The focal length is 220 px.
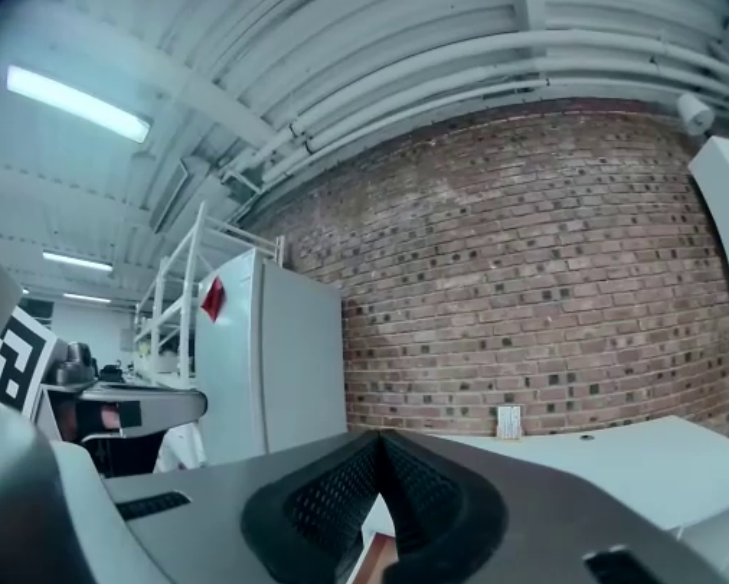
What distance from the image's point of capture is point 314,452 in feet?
0.245

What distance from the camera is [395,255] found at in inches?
44.60

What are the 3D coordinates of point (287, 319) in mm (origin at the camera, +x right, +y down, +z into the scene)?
(-299, 101, 824)

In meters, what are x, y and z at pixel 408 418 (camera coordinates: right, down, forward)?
(0.201, 0.595, 0.902)

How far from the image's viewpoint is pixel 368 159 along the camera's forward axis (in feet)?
4.615

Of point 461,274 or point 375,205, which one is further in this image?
point 375,205

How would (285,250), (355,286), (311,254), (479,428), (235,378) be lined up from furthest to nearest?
(285,250) > (311,254) > (355,286) > (479,428) > (235,378)

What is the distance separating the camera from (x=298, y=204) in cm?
166.6

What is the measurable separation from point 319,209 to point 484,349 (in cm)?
136.3

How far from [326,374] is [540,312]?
3.209 ft

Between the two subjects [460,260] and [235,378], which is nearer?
[235,378]

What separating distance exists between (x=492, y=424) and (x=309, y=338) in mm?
868

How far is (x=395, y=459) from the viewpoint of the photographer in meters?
0.082

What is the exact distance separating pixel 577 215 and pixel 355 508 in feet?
4.048

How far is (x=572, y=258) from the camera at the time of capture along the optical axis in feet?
2.284

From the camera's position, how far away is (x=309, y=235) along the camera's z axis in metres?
1.515

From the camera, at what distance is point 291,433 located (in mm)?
697

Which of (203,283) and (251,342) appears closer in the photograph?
(251,342)

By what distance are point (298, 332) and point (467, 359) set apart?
0.721 m

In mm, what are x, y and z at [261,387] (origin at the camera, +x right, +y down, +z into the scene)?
(-349, 306, 653)

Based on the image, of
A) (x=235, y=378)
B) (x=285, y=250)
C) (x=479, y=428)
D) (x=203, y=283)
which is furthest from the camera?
(x=285, y=250)

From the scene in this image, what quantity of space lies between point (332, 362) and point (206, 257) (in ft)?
3.795

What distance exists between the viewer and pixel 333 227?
1.409m
